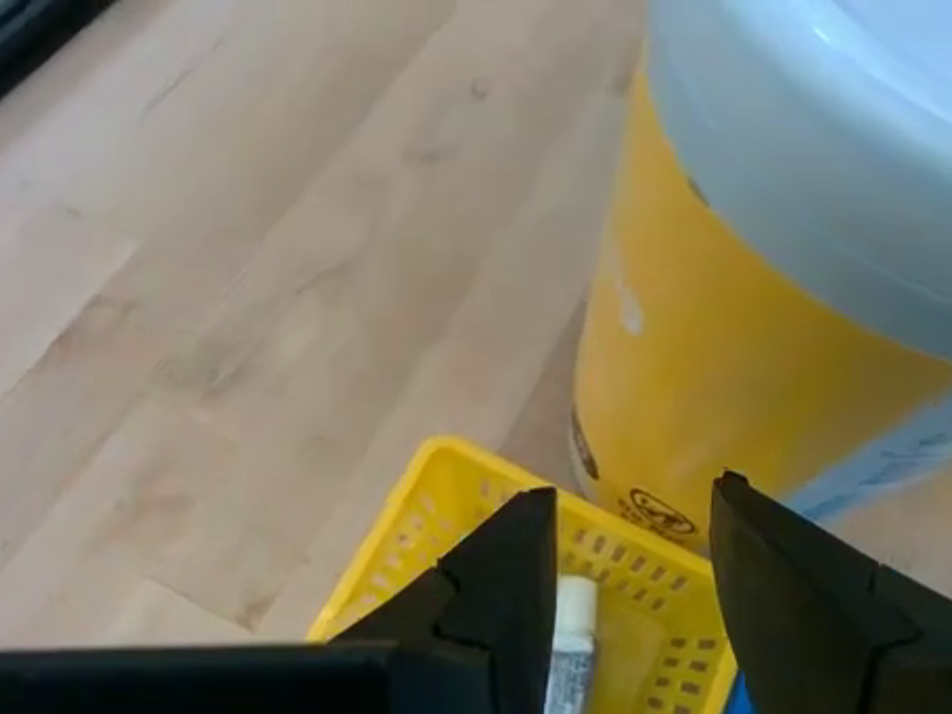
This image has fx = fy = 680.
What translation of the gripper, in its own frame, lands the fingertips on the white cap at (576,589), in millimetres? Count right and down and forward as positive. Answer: [-7, 91, 100]
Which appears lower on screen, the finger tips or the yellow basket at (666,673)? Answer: the yellow basket at (666,673)
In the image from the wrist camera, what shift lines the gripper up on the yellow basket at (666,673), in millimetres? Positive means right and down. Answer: [23, 113]
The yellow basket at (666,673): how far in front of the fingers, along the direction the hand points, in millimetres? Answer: 84
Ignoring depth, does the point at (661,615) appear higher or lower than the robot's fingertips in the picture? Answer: lower
